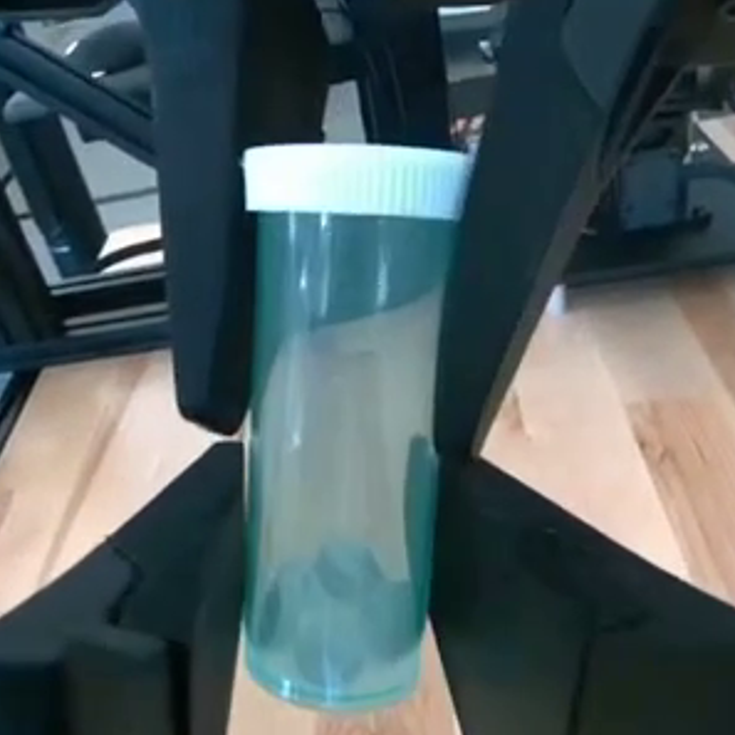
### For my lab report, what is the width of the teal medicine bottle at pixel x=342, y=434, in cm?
Best guess: 2.0 centimetres.

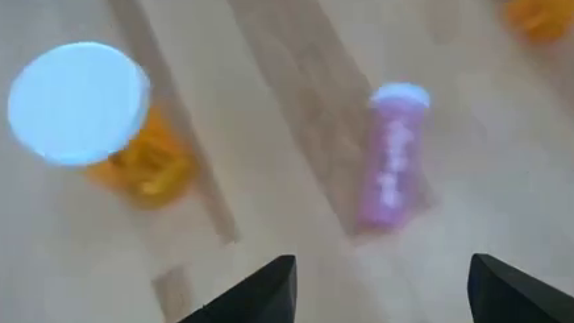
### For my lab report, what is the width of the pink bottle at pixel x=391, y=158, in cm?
Best guess: 2.5 centimetres.

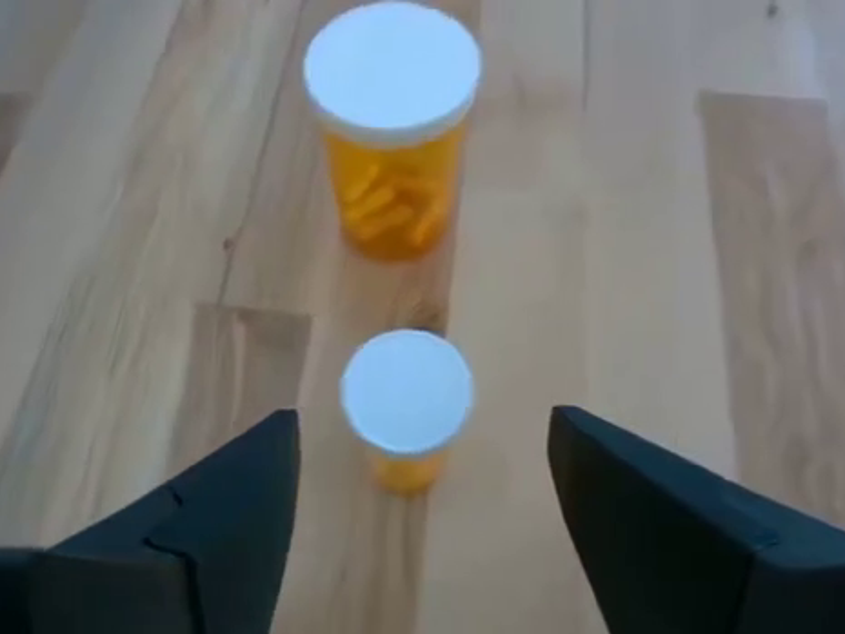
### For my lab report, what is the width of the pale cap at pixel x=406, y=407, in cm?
Best guess: 2.7 centimetres.

